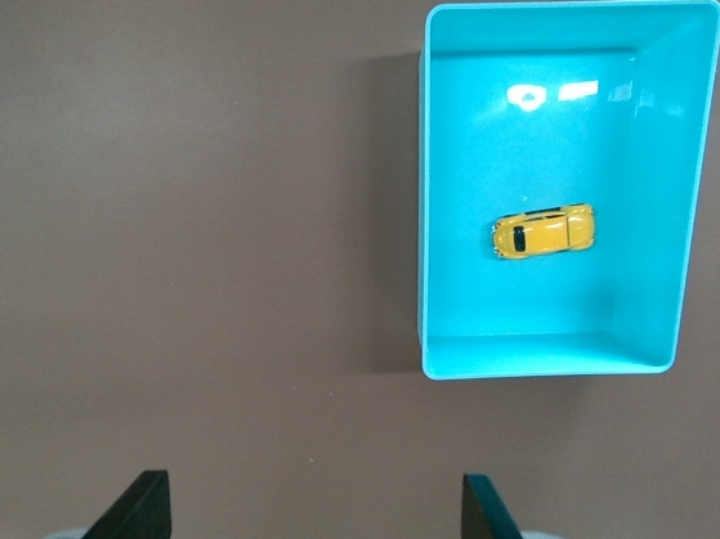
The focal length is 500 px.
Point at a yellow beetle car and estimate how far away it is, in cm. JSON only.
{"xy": [551, 230], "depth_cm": 50.1}
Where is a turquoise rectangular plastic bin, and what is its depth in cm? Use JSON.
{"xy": [558, 103], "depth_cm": 50.7}
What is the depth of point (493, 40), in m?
0.46
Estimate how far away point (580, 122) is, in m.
0.51
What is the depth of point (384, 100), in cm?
50.3
